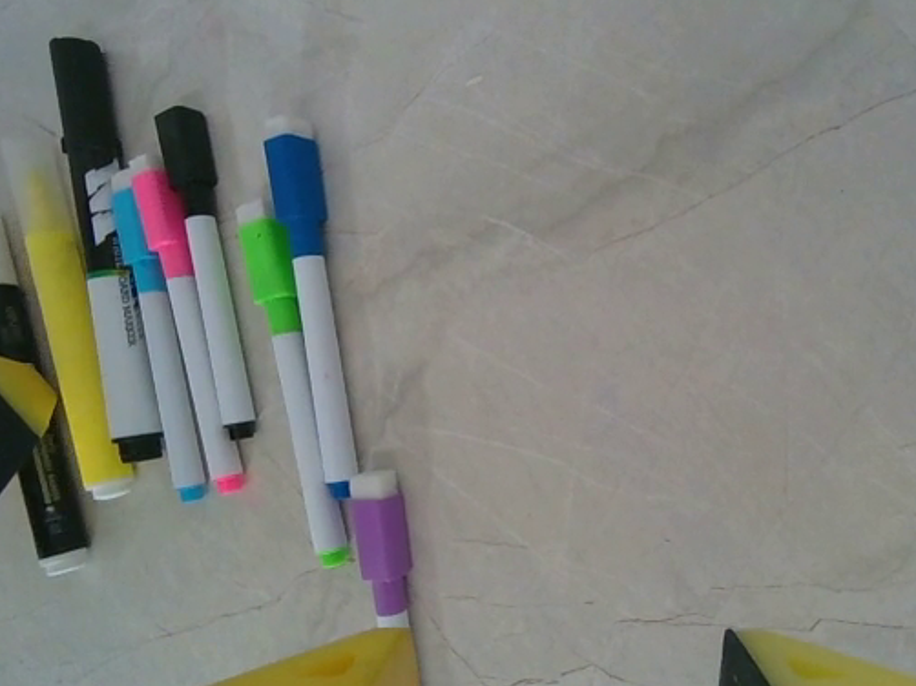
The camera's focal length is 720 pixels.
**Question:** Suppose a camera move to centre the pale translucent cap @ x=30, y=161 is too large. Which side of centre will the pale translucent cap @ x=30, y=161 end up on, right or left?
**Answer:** Right.

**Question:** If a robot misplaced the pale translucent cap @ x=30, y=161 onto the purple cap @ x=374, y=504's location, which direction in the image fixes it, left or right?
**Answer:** Left.

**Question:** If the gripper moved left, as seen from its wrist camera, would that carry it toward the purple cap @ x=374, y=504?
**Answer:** Yes.

